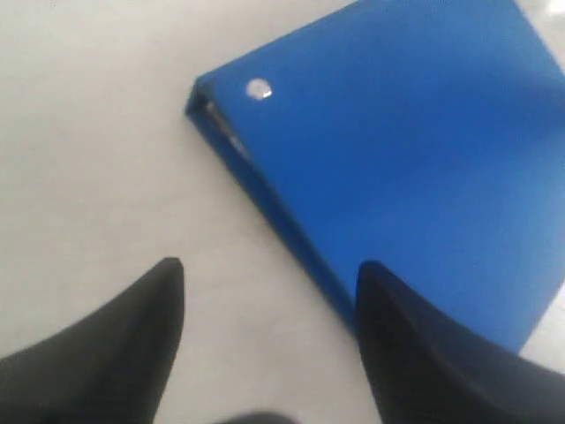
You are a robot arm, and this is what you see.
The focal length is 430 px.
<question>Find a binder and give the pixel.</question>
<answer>column 396, row 149</answer>
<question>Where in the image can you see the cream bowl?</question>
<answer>not found</answer>
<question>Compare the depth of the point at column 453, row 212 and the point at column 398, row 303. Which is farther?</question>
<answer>point at column 453, row 212</answer>
